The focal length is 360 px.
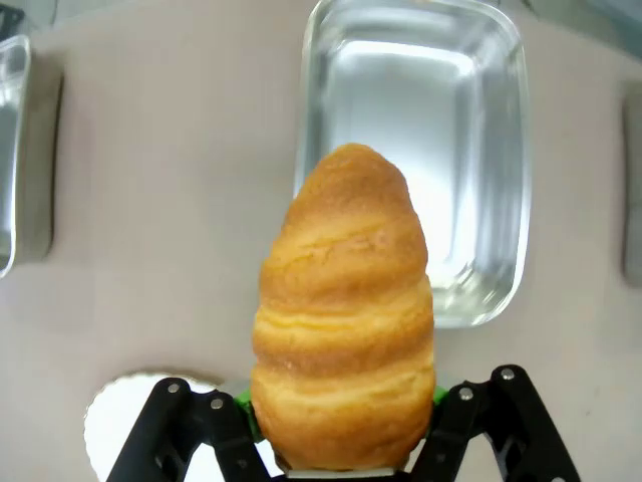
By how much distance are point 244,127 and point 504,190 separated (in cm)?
17.4

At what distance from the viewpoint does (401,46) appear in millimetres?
213

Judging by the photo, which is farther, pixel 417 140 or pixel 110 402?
pixel 110 402

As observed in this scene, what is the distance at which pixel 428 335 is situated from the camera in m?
0.100

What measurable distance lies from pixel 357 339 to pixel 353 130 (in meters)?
0.174

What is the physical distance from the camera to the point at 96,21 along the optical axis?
22.4cm

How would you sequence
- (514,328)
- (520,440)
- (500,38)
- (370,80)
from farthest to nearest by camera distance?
(514,328), (370,80), (500,38), (520,440)

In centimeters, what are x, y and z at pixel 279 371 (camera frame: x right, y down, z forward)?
(-1.1, 3.3, 9.4)

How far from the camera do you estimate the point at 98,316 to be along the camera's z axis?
0.255 meters

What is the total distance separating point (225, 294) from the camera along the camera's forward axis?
0.249 m

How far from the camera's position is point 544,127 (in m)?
0.225

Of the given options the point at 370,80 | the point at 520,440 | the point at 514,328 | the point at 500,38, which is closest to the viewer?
the point at 520,440

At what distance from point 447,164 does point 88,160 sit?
271 mm

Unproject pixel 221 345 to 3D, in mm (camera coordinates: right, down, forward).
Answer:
(-74, 72, 254)

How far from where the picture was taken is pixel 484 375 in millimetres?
250

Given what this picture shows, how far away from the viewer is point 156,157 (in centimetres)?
23.9

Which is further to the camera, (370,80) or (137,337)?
(137,337)

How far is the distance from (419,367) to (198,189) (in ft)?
0.654

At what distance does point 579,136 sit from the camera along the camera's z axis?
0.224 metres

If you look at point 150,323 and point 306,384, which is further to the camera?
point 150,323

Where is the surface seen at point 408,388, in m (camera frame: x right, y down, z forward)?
(0.024, 0.038, 0.091)

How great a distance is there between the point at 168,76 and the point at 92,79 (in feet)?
0.244

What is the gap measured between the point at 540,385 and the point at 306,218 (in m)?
0.270
